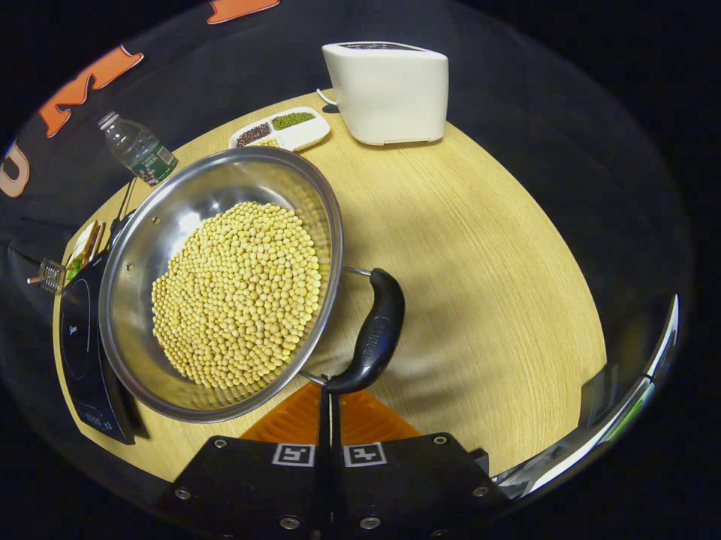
> Compared with the spot at (x=336, y=128), is the spot at (x=375, y=237) farther from the camera? Answer yes or no.
No
> Seen from the camera, which is farther off, the spot at (x=197, y=113) or the spot at (x=427, y=182)? Reply in plain English.
the spot at (x=197, y=113)
> How far is the spot at (x=484, y=353) to the spot at (x=160, y=200)? Reply in plain English.
Estimated: 34.8 cm.
> Work out how far the spot at (x=347, y=119) is from the camera's viewpoint. Reply in plain English.
Looks like 24.5 cm.
> What's the z-distance of the spot at (x=484, y=353) from the camera? Reply in plain English.
Estimated at 15.5 cm.
> Estimate how far from the lens the spot at (x=160, y=200) is. Reply in plain English.
18.2 cm from the camera.
